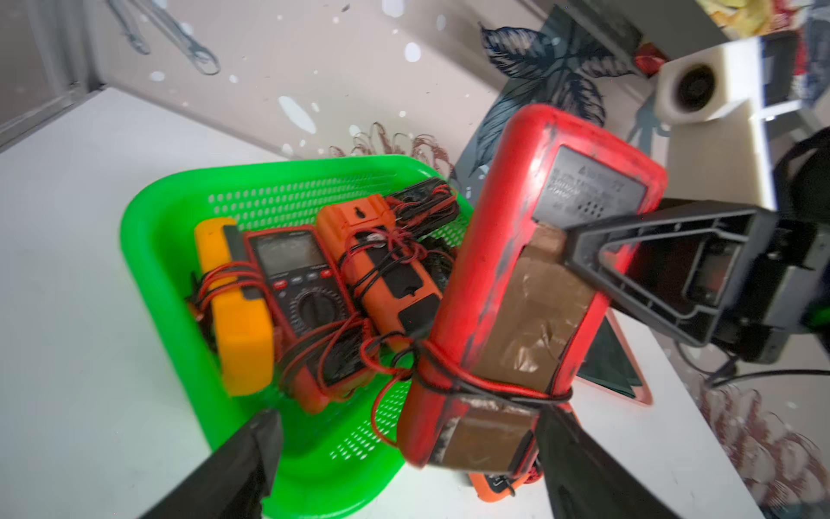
Q1. To get the red multimeter at (x=566, y=177) more centred, should the arm rotate the camera a bit right? Format: JSON
A1. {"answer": "yes"}

Q2. If I put my fingers on the left side of the orange multimeter at (x=396, y=290), from the camera's view, are they between the orange multimeter at (x=396, y=290) and the red multimeter at (x=566, y=177)? Format: JSON
A2. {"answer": "no"}

Q3. If a sensor reports each object's distance from the lens in meters, which reading would be lower, the red multimeter at (x=566, y=177) or the orange multimeter at (x=396, y=290)? Format: JSON
A3. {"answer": "the red multimeter"}

Q4. Treating the picture as a map oriented with north at the top, which is further south: the red multimeter at (x=566, y=177) or the orange multimeter at (x=396, y=290)? Format: JSON
A4. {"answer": "the orange multimeter"}

